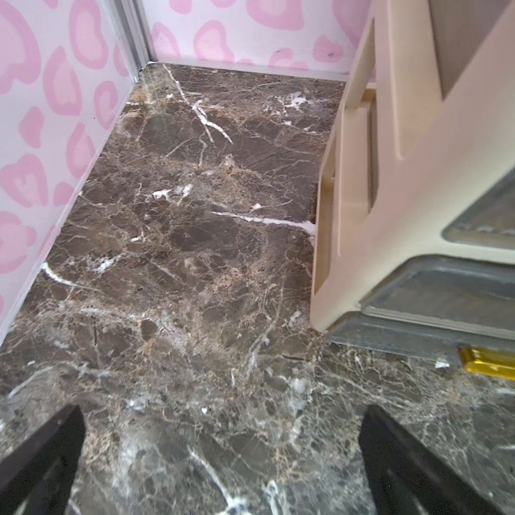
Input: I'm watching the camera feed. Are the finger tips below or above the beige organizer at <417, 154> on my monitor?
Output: below
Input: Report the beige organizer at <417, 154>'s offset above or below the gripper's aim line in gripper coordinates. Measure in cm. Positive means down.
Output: -7.4
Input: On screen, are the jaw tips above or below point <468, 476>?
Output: above
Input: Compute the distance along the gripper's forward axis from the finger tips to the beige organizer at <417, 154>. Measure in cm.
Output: 3.3
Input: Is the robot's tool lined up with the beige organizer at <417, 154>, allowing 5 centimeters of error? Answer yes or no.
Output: no
